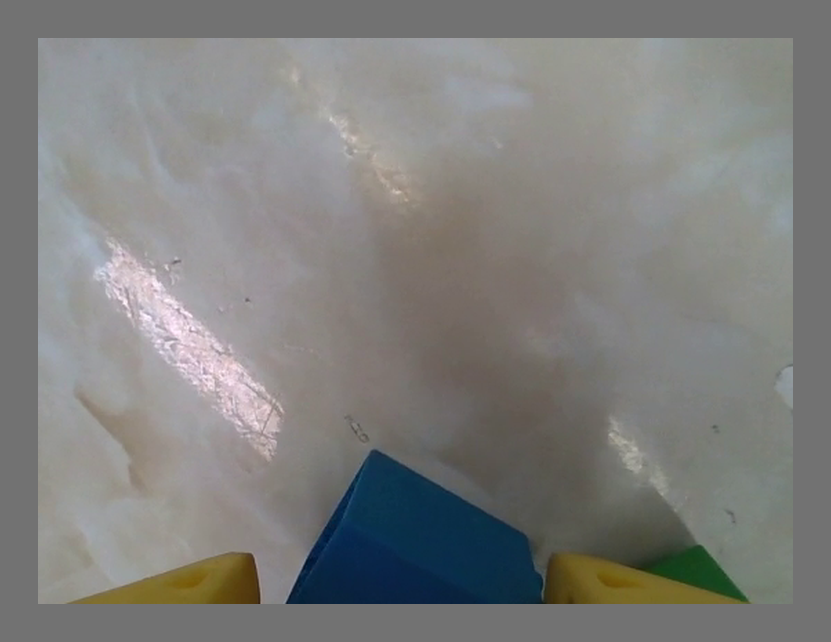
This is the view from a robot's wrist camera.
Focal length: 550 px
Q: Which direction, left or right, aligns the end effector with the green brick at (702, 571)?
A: right
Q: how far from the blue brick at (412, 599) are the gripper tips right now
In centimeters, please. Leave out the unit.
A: 1.0
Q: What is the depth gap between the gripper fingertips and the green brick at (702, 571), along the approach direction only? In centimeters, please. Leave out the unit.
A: 0.7
